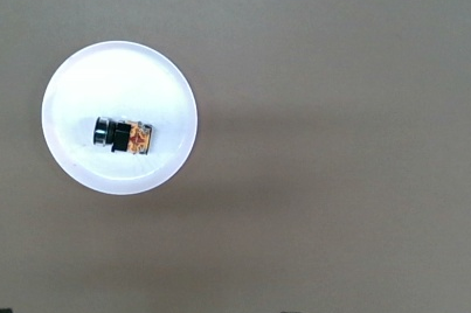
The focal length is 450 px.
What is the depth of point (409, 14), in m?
0.530
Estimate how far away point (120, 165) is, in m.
0.568
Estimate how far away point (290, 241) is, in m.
0.599
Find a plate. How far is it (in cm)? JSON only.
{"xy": [122, 81], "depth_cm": 54.5}
